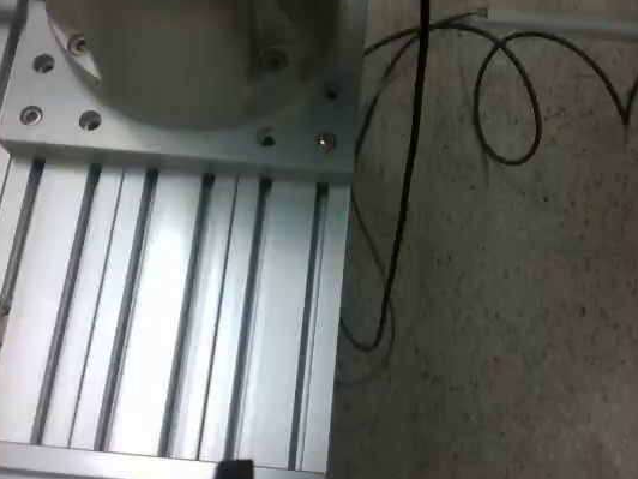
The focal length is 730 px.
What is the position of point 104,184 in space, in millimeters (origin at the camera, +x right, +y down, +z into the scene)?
(-111, -29, 381)

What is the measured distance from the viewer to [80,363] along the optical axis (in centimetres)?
35.4

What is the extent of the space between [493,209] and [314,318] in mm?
889

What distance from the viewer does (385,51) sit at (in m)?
1.288

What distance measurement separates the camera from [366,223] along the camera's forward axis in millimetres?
1191

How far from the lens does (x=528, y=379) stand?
3.673 ft

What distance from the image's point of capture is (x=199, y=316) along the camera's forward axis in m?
0.364

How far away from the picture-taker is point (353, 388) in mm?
1113

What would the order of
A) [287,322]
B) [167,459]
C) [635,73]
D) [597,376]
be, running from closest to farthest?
[167,459]
[287,322]
[597,376]
[635,73]

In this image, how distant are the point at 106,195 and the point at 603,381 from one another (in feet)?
3.110

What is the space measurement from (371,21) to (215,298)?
3.484 feet

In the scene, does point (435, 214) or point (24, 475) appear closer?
point (24, 475)

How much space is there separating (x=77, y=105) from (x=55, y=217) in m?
0.058

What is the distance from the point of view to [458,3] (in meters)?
1.328

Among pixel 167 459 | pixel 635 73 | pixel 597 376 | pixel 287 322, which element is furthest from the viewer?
pixel 635 73

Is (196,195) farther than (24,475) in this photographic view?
Yes

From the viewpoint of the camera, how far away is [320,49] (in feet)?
1.207

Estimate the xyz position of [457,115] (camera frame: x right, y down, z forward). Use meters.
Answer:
(0.237, -0.211, 1.252)

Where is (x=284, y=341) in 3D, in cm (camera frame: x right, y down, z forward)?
(-1.7, 5.0, 35.8)

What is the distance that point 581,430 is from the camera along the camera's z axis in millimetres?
1101

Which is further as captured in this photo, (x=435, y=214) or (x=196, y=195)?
(x=435, y=214)

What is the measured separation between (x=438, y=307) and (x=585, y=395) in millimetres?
250

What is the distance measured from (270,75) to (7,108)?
135mm
